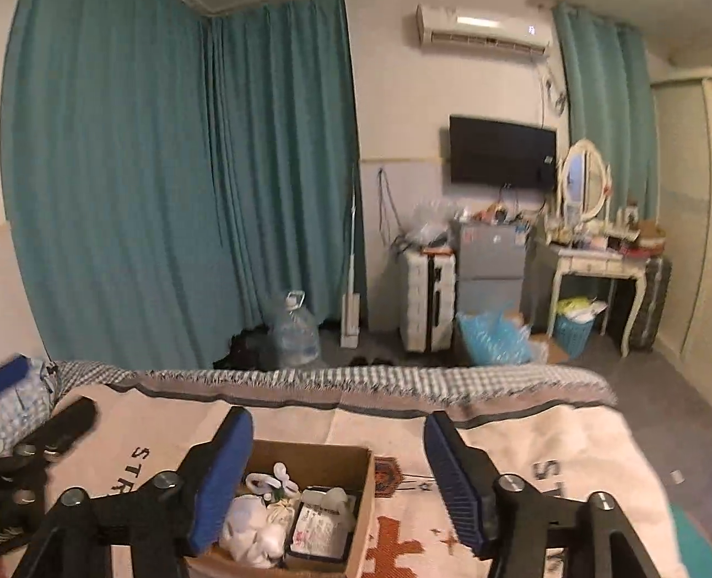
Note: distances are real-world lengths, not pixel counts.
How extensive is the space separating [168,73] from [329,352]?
1965 mm

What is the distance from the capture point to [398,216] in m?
2.12

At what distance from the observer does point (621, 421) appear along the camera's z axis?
495 mm

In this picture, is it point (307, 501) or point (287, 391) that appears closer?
point (307, 501)

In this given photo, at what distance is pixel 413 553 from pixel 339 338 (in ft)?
6.41

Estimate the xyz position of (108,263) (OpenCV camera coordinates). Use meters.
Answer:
(-0.979, -0.130, 1.095)

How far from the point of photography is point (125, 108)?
109.5cm

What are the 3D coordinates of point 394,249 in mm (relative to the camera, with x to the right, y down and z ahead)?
(248, -260, 2185)

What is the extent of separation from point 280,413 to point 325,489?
22.3 cm

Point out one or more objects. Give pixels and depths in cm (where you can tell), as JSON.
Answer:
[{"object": "dark-edged packet", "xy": [318, 529], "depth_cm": 33.0}, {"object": "suitcase", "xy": [422, 303], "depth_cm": 184.5}, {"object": "blanket", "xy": [604, 451], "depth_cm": 40.4}, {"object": "dressing table", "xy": [599, 265], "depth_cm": 163.4}, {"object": "water jug", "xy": [293, 331]}, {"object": "blue checked cloth", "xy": [20, 413]}]

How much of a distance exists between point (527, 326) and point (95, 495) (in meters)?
1.87

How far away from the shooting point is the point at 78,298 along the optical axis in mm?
932

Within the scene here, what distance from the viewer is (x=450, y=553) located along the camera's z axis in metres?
0.33

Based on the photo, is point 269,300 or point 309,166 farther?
point 269,300

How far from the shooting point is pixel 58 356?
2.656ft

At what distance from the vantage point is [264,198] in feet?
7.09

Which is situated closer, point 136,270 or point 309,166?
point 136,270

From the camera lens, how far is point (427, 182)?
6.652ft
